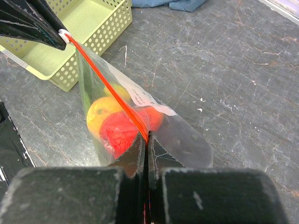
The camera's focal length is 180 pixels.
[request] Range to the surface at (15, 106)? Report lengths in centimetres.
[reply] 43.7 centimetres
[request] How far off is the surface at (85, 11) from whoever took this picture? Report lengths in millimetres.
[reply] 527 millimetres
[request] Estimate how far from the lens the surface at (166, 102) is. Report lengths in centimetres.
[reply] 41.3 centimetres
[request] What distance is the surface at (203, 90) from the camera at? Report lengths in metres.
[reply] 0.416 metres
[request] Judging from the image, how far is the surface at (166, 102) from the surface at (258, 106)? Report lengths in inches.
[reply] 7.9 inches
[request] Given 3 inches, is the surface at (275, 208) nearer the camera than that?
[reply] Yes
